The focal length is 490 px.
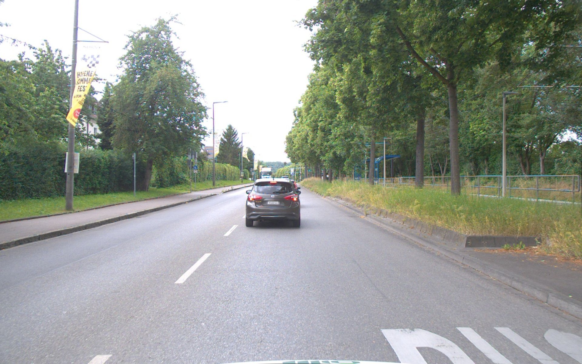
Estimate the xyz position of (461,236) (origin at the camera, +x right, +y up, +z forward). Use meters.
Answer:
(3.71, -1.21, 10.91)

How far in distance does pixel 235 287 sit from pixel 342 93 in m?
18.9

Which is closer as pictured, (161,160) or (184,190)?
(161,160)

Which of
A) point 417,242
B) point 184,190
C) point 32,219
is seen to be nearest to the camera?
point 417,242

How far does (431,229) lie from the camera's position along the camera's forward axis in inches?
510

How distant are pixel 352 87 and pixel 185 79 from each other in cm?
1631

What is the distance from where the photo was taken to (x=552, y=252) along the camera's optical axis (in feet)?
31.0

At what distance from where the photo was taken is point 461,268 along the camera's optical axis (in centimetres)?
874

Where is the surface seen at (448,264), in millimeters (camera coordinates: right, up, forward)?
(2852, -1521, 9138)

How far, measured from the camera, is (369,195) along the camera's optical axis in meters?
23.1

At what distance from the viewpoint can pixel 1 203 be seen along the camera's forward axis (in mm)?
21590

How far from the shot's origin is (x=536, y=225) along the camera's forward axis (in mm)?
10818

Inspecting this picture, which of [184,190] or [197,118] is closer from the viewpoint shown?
[197,118]

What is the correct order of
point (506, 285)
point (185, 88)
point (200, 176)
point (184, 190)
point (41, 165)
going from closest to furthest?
point (506, 285) → point (41, 165) → point (185, 88) → point (184, 190) → point (200, 176)

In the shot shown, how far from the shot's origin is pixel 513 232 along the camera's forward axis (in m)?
10.8

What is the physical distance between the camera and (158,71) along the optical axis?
1490 inches

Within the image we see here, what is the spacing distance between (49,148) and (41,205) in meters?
3.69

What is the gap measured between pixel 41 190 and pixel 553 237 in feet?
78.9

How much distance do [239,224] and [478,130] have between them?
3464cm

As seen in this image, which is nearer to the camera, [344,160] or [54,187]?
[54,187]

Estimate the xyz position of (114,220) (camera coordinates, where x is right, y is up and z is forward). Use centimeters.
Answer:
(-689, -151, 1859)

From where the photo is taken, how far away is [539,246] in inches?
409

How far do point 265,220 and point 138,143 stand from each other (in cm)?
2374
